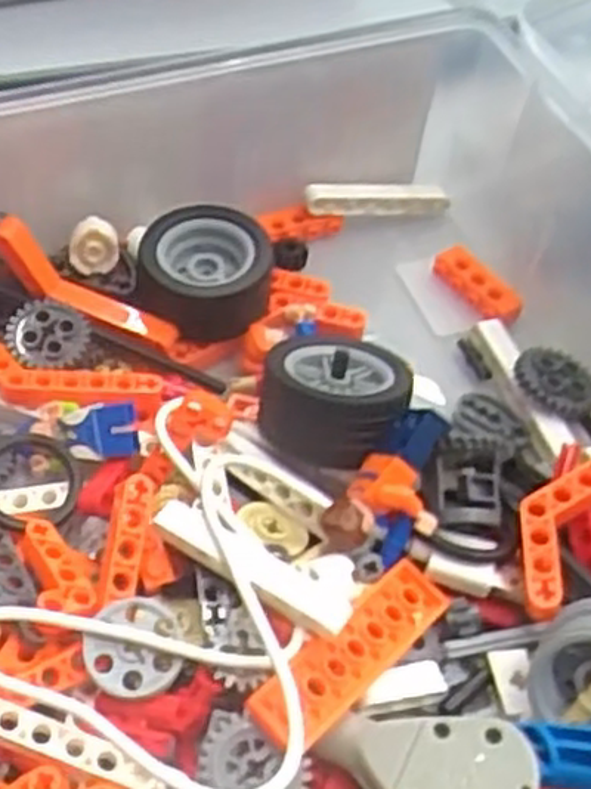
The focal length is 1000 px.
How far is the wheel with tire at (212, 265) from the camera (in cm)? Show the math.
Edge pixels: (136, 272), (272, 272)
True size ~ 4.2 cm
Size in the image = 272 - 136 = 136 px
Depth = focal length * true size / size in the image = 1000 * 4.2 / 136 = 30.9 cm
